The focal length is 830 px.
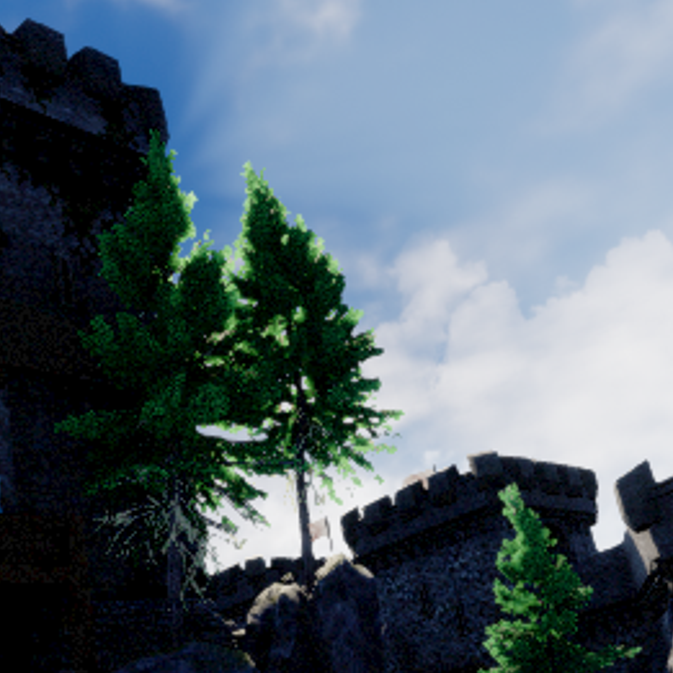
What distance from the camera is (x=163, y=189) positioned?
70.7ft

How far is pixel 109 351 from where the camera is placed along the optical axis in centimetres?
1828

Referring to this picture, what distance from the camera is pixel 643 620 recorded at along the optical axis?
38.8m

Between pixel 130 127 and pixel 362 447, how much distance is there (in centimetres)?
1512

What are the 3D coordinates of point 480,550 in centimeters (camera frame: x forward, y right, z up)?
(4439, 772, -1166)

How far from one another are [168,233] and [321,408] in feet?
20.1

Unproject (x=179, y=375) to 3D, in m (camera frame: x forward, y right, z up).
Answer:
(16.95, -3.28, -0.83)

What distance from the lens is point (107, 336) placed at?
18079mm

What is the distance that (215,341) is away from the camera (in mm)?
19922

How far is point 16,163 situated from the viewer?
27.4 m

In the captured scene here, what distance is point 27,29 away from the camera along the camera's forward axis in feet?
96.2

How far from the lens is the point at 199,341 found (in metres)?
19.4

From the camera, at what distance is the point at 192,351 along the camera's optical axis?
59.6 feet

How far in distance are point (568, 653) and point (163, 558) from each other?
1464cm

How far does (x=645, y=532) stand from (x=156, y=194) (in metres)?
21.6

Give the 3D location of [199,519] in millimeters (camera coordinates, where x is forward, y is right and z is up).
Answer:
(19239, -3317, -4402)
